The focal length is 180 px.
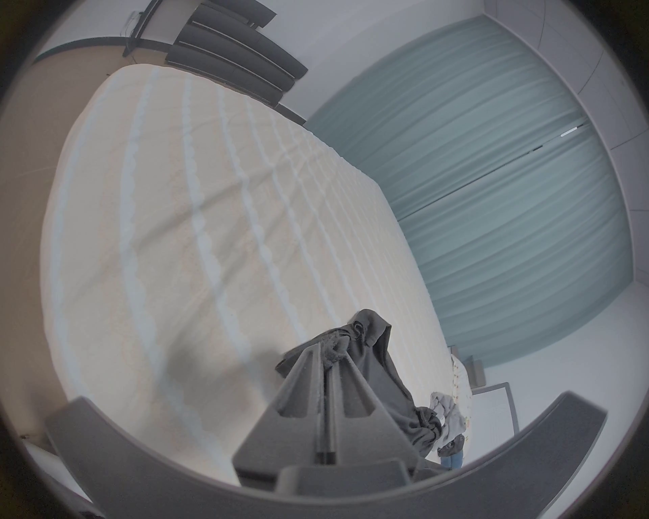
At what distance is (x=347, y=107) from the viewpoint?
1513 mm

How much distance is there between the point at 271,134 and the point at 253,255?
1.039 ft

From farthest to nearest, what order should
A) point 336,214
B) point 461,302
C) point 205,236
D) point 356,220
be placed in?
1. point 461,302
2. point 356,220
3. point 336,214
4. point 205,236

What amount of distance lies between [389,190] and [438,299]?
1.065 m

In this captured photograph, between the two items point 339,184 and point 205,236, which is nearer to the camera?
point 205,236

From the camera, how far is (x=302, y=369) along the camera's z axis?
73mm

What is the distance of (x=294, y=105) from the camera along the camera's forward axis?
1.567 meters

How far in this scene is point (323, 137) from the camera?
5.709 feet

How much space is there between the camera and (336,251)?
1.172 ft

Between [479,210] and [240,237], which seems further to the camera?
[479,210]

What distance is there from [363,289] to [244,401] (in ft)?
1.016

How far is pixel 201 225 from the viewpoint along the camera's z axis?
0.541 ft

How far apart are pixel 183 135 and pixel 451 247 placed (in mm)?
1646

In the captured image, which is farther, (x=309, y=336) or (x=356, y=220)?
(x=356, y=220)

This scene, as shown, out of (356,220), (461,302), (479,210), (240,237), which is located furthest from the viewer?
(461,302)

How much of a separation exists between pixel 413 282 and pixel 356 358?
708 millimetres

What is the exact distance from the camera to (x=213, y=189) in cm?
18.8

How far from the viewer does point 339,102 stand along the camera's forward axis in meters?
1.547

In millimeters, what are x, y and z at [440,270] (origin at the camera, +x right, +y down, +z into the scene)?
(993, 93, 1319)

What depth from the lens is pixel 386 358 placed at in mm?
299

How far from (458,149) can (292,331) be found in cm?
173.1

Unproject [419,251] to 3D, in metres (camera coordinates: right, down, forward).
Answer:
(0.825, -0.068, 1.392)

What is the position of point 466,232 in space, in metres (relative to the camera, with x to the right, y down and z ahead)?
(1.146, -0.216, 1.160)
